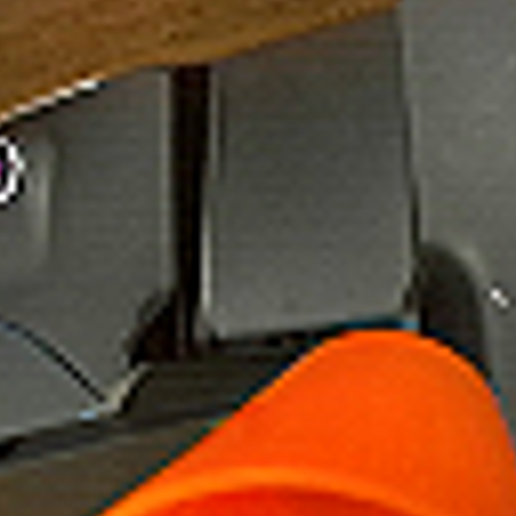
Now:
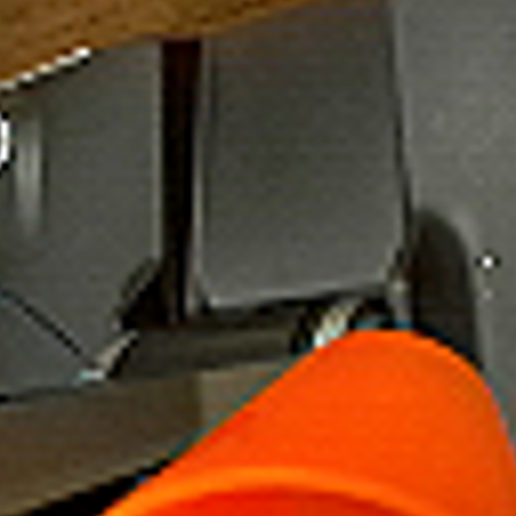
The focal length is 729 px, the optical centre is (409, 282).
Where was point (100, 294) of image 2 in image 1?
[109, 326]
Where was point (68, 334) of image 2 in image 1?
[77, 367]
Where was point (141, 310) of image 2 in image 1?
[150, 341]
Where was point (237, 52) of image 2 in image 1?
[246, 81]
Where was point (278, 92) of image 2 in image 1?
[286, 122]
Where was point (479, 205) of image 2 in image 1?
[489, 239]
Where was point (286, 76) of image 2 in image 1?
[294, 106]
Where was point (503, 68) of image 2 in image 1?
[513, 101]
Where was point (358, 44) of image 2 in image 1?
[367, 74]
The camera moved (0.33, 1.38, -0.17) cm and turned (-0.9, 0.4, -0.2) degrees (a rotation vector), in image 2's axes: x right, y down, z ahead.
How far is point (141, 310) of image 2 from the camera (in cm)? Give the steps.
Same point in image 1: (150, 341)
Lens distortion: small
With the camera's turn undone = (150, 341) rotated by (0.9, -0.4, 0.2) degrees = (144, 329)
Shift in y = 329 - 310 = 19 px
Pixels from centre = 329 - 282 = 47 px
Depth = (focal length * move down - pixels from centre * move ahead) / shift = (729 * 1.38 - 47 * (-0.17)) / 19 = (1006.02 - (-7.99)) / 19 = 1014.01 / 19 = 53.4 cm
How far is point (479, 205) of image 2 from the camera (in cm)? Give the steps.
Same point in image 1: (489, 239)
Lens distortion: small
With the camera's turn undone = (489, 239) rotated by (0.9, -0.4, 0.2) degrees = (484, 228)
Shift in y = 228 - 205 = 23 px
Pixels from centre = 228 - 282 = -54 px
Depth = (focal length * move down - pixels from centre * move ahead) / shift = (729 * 1.38 - (-54) * (-0.17)) / 23 = (1006.02 - 9.18) / 23 = 996.84 / 23 = 43.3 cm
